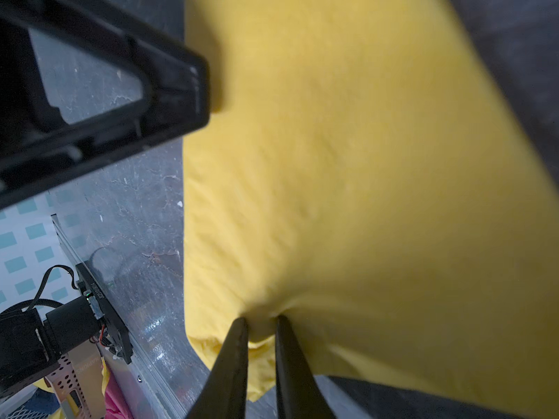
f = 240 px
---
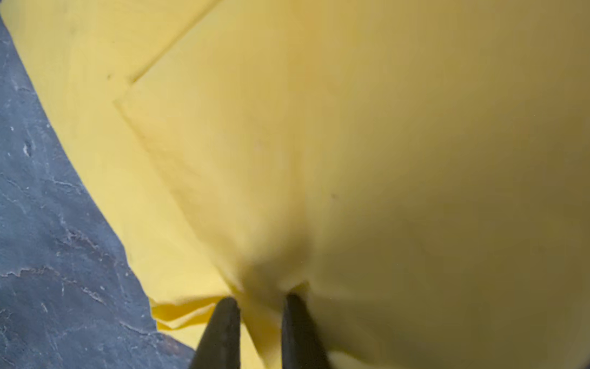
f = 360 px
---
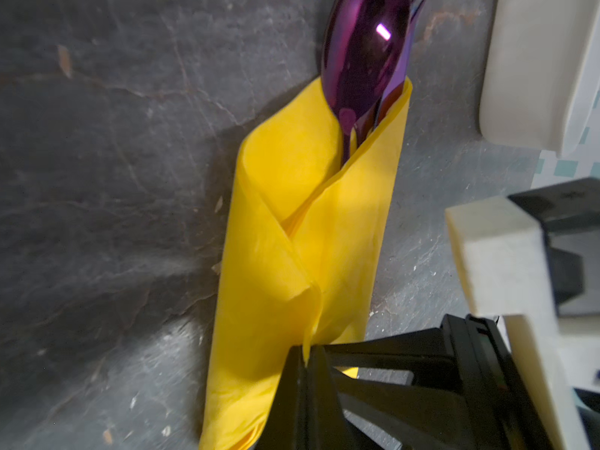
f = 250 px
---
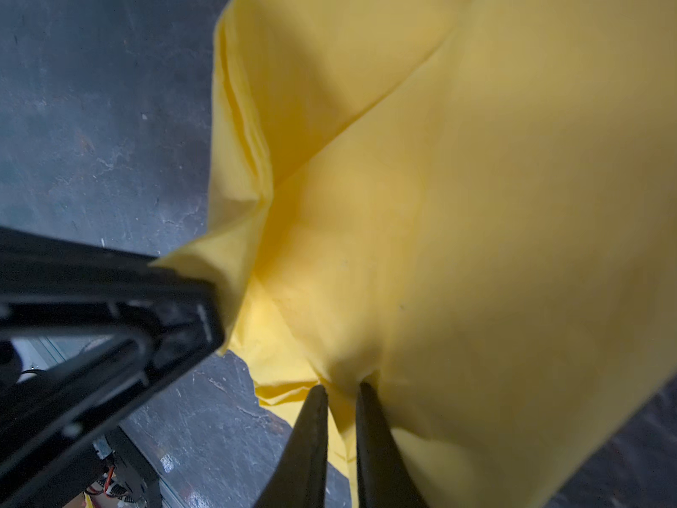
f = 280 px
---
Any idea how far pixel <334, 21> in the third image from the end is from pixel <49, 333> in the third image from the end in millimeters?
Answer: It's about 213 mm.
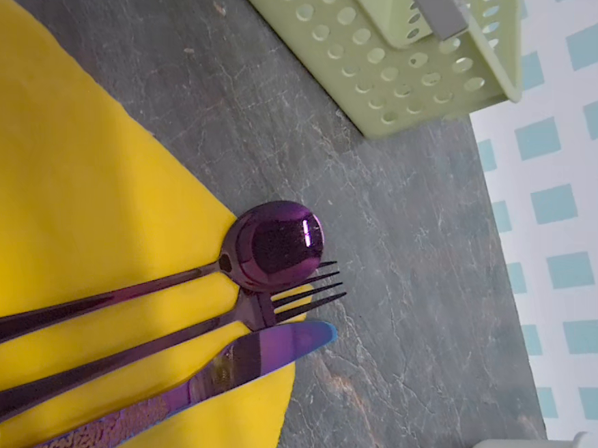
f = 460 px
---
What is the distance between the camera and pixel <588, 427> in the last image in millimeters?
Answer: I'd say 542 mm.
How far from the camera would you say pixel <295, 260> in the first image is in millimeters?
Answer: The depth is 75 mm.
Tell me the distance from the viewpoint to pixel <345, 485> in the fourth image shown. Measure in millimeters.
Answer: I'd estimate 119 mm.
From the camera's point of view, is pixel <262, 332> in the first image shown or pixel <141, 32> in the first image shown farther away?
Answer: Farther: pixel <262, 332> in the first image shown
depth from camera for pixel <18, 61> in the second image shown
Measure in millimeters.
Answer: It's roughly 117 mm from the lens.
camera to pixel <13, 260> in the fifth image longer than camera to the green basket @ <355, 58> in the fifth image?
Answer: no
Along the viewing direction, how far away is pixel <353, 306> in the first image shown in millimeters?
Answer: Looks like 70 mm.
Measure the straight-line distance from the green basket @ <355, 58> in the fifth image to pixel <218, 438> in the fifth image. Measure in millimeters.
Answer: Just about 212 mm.
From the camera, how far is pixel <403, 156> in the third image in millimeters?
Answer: Its depth is about 170 mm.
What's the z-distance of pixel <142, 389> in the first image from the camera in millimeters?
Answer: Roughly 348 mm from the viewpoint.
